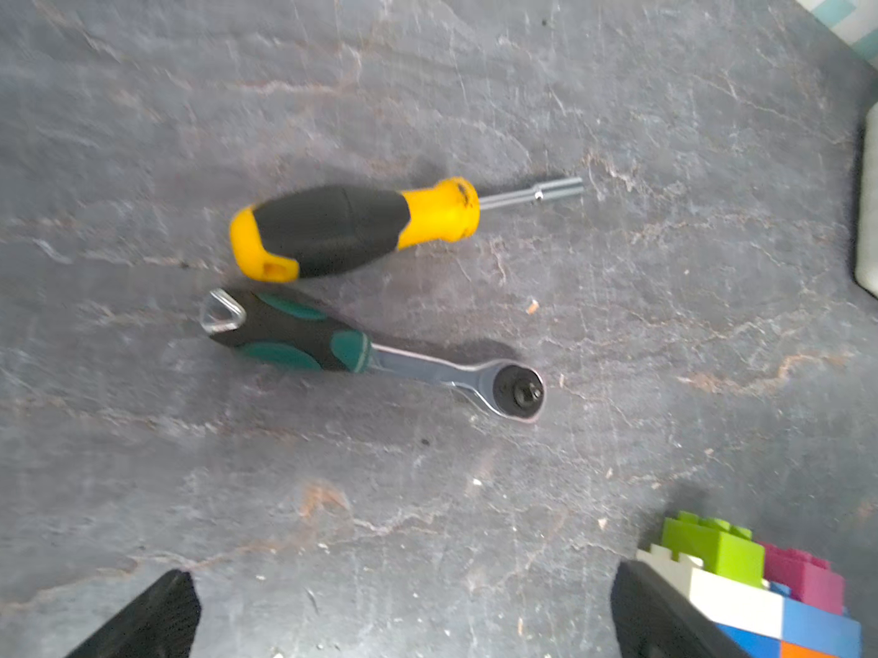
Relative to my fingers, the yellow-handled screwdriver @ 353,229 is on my left.
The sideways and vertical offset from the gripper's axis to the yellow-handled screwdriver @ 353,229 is 0.018 m to the left and 0.058 m up.
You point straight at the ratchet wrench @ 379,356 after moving 0.009 m to the left and 0.008 m up.
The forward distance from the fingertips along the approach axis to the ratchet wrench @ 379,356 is 0.101 m.
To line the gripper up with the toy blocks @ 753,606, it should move 0.177 m to the right and 0.108 m down.
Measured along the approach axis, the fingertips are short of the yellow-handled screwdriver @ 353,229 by 0.105 m.
